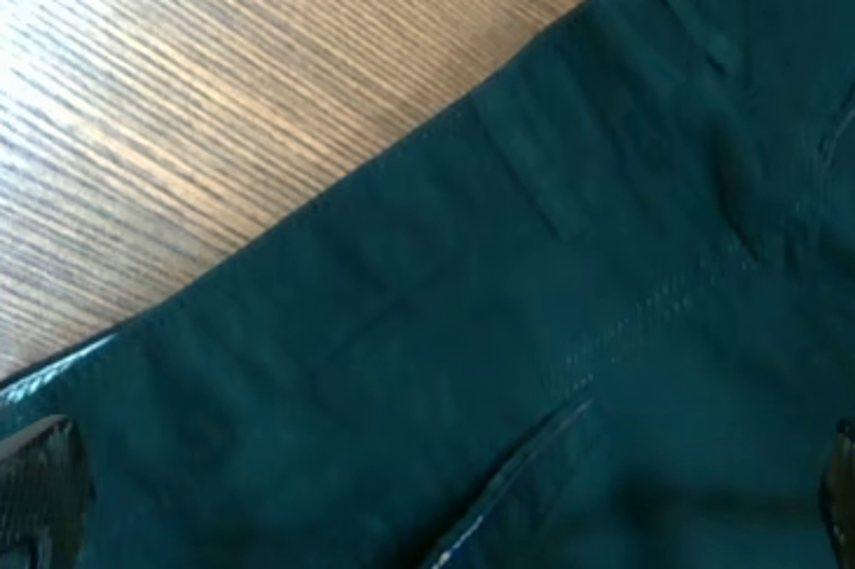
Query: Answer left or right: which side of the garment located at (806, 200) is the hand on in the photo?
Result: left
Query: Is 3 in of forward travel too little to carry the fingertips to the point where they line up with the garment located at (806, 200)?
Result: yes
